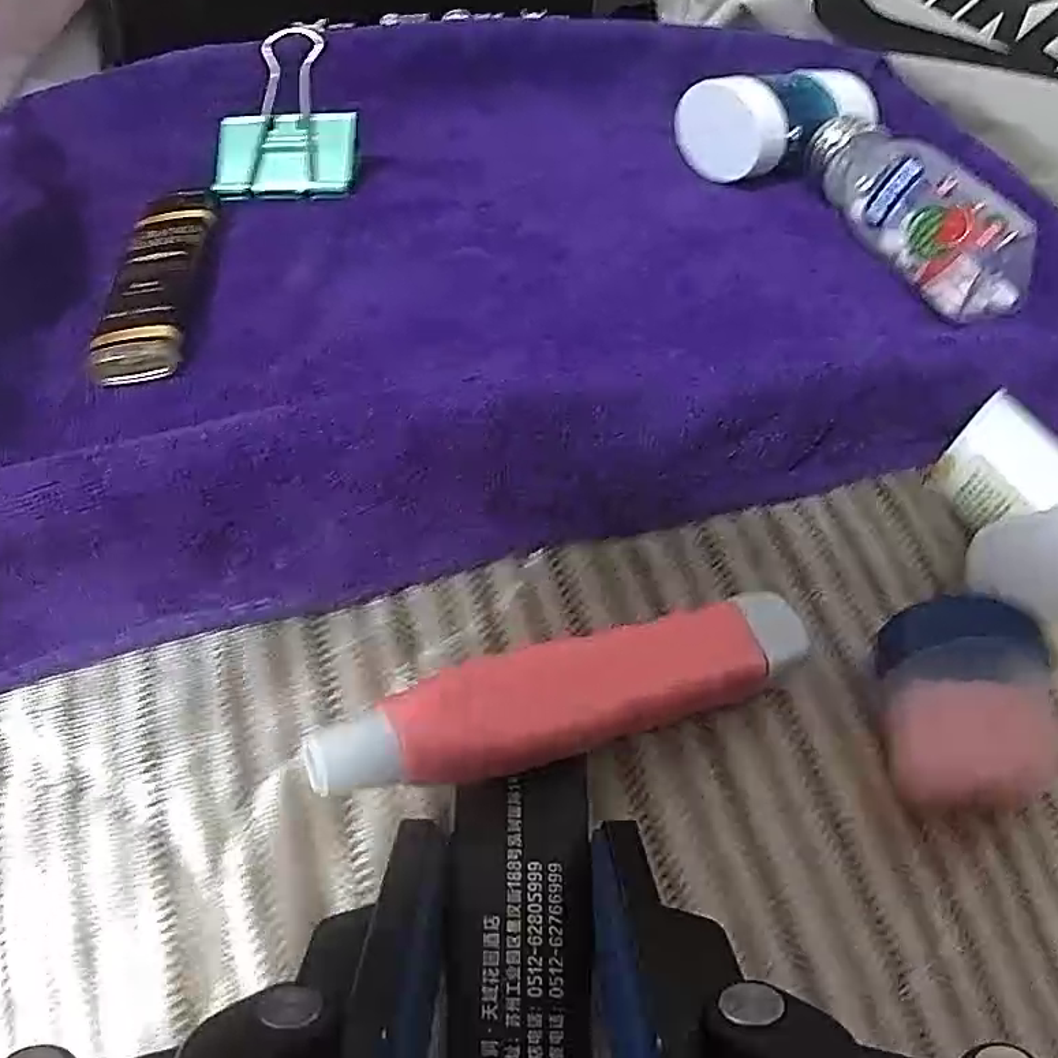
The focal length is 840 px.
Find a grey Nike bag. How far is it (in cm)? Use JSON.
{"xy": [1006, 27], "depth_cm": 22.8}
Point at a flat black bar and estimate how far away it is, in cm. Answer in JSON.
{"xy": [518, 997], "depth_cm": 10.5}
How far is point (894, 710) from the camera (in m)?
0.136
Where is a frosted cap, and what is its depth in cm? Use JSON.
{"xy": [1034, 567], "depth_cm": 13.4}
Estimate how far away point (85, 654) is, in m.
0.140
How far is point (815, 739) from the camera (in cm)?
14.3
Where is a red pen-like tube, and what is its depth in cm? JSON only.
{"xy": [556, 696], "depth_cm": 12.2}
